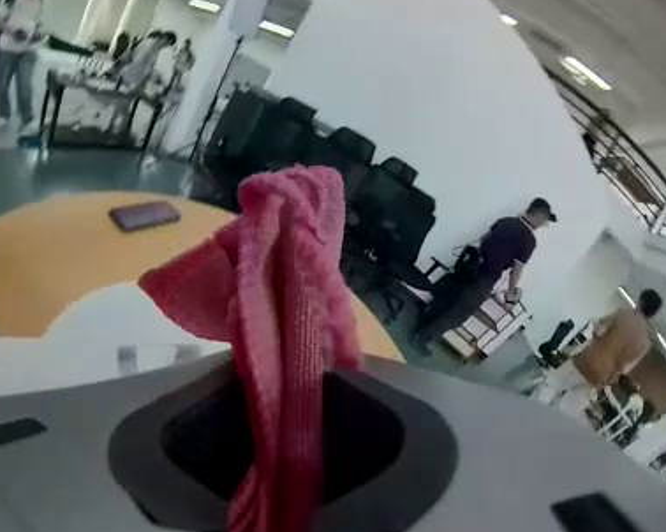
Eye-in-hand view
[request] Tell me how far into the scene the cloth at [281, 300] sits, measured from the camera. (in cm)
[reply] 8.8 cm
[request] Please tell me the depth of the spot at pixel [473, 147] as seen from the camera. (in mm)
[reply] 2356 mm
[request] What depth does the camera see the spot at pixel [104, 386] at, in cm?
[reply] 6.0 cm
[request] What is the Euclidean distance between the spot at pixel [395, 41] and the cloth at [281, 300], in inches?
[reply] 124.5 in
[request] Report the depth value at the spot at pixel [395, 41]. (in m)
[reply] 2.162 m
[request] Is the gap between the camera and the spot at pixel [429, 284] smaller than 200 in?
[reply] yes
